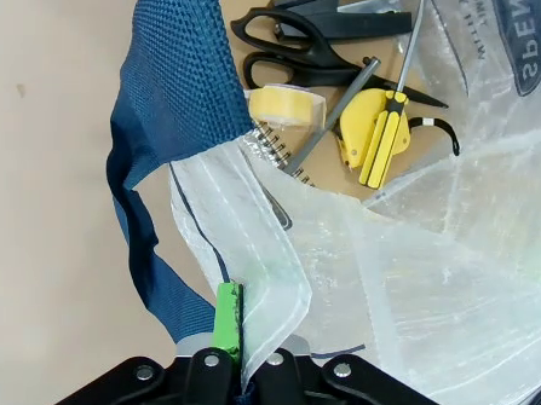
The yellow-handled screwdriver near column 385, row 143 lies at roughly 36 cm from the camera.
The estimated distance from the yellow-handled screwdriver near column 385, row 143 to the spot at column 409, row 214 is 7 cm.
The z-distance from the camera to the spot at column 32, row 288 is 36 cm.
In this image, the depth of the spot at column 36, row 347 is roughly 37 cm.
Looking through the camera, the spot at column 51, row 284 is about 36 cm away.
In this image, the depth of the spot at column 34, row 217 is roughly 35 cm.
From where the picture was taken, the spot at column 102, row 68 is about 34 cm away.
